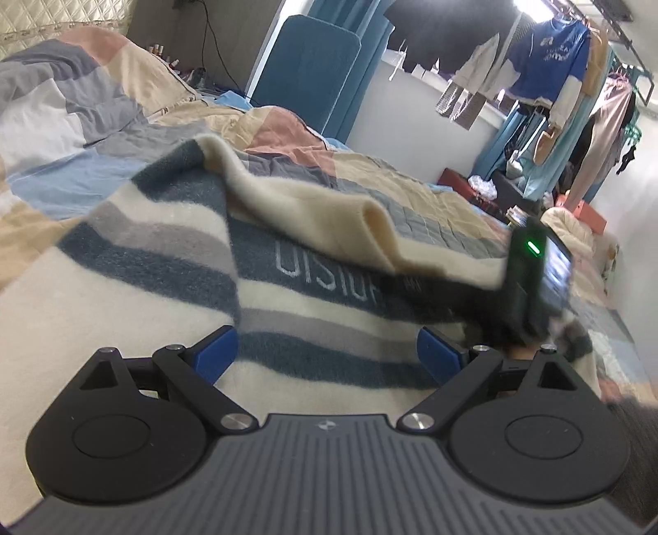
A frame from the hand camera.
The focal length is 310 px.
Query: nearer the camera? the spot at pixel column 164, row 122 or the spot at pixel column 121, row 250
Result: The spot at pixel column 121, row 250.
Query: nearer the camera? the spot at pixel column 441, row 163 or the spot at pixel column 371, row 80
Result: The spot at pixel column 371, row 80.
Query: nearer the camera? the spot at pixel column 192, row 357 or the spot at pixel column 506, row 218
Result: The spot at pixel column 192, row 357.
